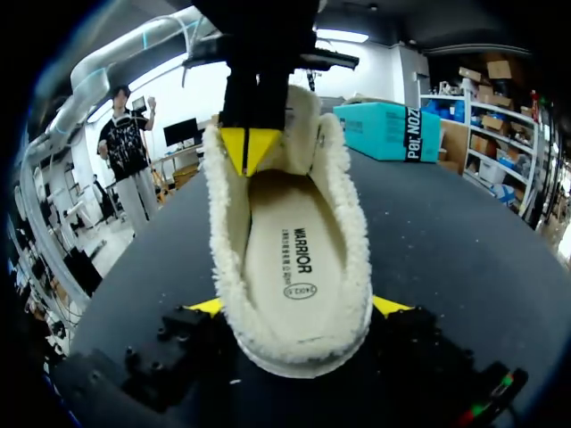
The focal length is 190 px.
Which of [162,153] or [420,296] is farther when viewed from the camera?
[162,153]

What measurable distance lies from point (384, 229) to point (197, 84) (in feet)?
12.28

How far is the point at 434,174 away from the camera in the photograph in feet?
1.07

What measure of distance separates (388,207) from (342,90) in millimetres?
3570

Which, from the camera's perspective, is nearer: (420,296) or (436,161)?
(420,296)

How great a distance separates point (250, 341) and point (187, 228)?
7.68 inches

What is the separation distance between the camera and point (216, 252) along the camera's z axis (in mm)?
85

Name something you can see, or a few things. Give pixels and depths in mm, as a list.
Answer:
- cream fleece-lined tongue (305,120): 118 mm

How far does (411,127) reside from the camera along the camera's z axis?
0.35 metres

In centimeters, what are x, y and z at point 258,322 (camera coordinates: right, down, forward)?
(-1.5, 3.7, 6.6)

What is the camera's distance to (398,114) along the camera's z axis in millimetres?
336

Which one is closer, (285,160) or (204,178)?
(285,160)

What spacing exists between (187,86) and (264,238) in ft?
12.45

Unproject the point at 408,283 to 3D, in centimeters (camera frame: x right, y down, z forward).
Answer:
(8.0, 4.1, 11.5)

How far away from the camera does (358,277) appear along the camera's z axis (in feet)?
0.24

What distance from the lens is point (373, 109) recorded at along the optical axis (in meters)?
0.35

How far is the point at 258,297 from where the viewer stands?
3.54 inches

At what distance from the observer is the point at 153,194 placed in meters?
1.42
